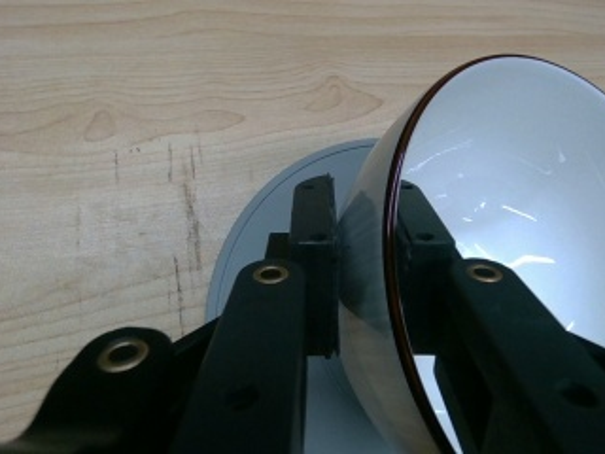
Input: Nearer to camera: the tilted white bowl at (553,218), or the spot at pixel (258,70)?
Output: The tilted white bowl at (553,218) is nearer the lens.
Input: Nearer to camera: the spot at pixel (144,316), or the spot at pixel (169,112)?
Output: The spot at pixel (144,316) is nearer the lens.
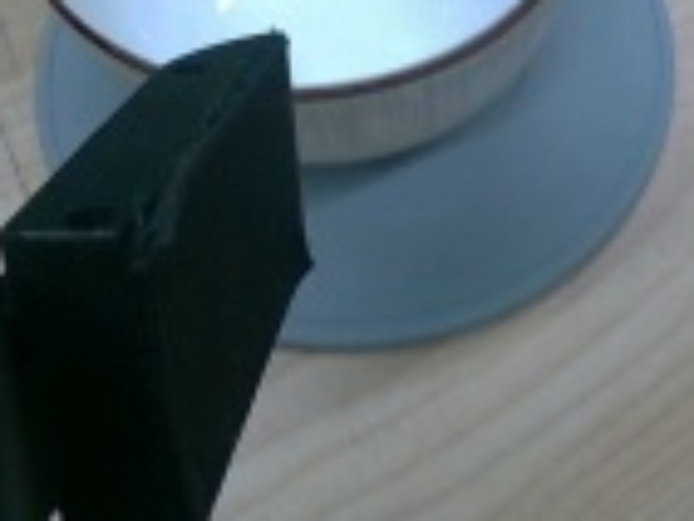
Input: Nearer to camera: the spot at pixel (504,469), or the spot at pixel (17,110)?
Output: The spot at pixel (504,469) is nearer the lens.
